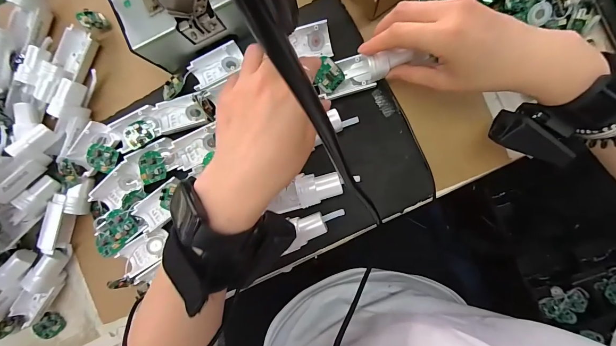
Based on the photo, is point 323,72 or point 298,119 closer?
point 298,119

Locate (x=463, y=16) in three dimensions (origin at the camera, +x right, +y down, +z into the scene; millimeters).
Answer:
(111, -112, 215)

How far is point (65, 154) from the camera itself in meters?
0.335

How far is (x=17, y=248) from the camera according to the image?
1.168ft

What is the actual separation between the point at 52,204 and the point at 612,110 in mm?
529

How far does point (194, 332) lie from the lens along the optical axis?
0.763 ft

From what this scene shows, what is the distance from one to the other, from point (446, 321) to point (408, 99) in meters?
0.224

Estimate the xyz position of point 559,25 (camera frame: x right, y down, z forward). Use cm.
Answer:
(24.7, -14.5, 29.6)

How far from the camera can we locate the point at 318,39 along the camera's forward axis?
0.310 meters

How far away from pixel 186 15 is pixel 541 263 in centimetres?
62.0

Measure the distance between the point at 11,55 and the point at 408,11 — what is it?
429 millimetres

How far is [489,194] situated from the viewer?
49.8cm

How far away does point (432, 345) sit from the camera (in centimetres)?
24.4

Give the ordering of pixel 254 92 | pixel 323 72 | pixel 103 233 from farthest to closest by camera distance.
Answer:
pixel 103 233 > pixel 323 72 > pixel 254 92

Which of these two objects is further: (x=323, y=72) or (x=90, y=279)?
(x=90, y=279)

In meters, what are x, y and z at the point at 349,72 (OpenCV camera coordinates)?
(0.041, -0.100, 0.296)

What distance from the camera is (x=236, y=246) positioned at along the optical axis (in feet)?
0.685

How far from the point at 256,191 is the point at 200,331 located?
0.431 ft

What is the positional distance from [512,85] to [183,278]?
0.890 ft

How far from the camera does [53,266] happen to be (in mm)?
340

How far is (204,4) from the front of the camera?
26.5cm

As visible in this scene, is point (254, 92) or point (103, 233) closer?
point (254, 92)

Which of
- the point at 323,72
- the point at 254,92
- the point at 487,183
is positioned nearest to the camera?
the point at 254,92
